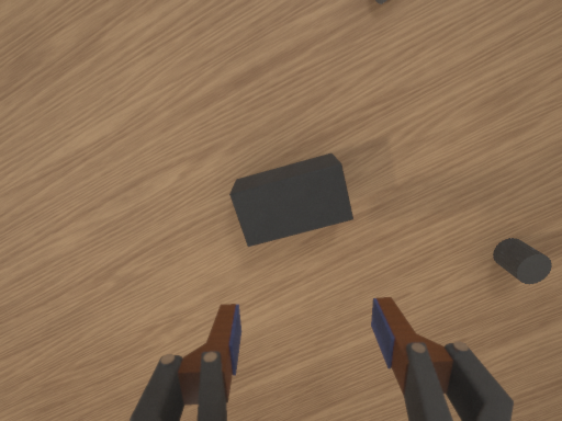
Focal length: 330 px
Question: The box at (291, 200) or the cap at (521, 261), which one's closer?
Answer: box

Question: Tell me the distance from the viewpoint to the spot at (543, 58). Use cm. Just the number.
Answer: 19.8

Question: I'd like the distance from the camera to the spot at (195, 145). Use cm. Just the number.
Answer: 21.2

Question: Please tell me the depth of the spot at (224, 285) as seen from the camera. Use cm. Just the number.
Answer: 24.8

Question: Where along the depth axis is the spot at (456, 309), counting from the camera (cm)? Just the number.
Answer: 26.0

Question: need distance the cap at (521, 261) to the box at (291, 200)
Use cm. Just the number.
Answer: 16.1

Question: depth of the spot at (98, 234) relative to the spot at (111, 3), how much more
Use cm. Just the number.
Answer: 4.8

